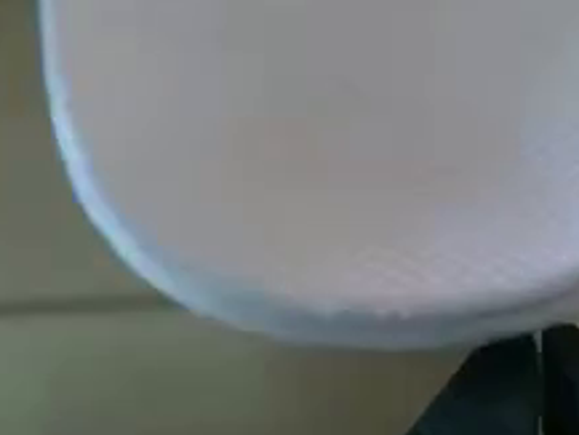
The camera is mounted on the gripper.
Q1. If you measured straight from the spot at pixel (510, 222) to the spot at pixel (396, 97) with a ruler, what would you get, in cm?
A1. ~1.8 cm

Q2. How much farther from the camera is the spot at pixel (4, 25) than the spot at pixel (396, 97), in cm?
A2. ~3.4 cm

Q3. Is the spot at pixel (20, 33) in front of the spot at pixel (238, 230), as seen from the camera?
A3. No

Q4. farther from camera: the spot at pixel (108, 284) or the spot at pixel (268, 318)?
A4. The spot at pixel (108, 284)

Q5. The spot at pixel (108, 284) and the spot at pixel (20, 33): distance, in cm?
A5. ~3.6 cm

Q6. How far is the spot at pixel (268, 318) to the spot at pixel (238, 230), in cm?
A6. ~1.0 cm

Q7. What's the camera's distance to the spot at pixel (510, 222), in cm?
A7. ~8.8 cm

